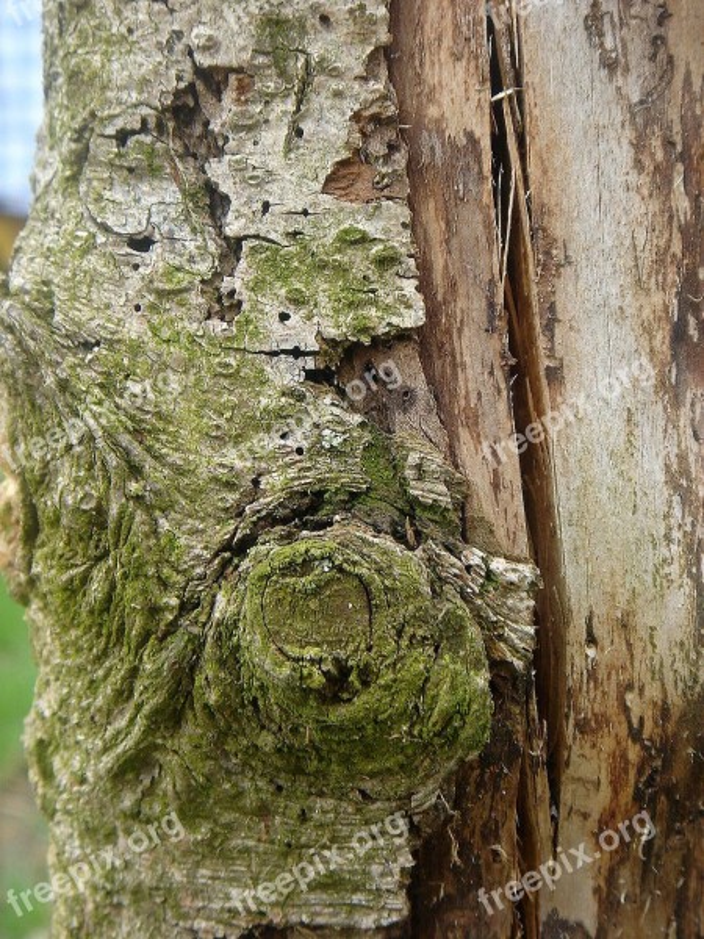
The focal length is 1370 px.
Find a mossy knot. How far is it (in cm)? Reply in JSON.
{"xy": [359, 665], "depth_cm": 27.0}
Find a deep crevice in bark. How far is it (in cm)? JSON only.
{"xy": [531, 385], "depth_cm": 30.4}
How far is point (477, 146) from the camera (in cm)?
30.3
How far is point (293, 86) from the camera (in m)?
0.300
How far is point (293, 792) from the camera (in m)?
0.285
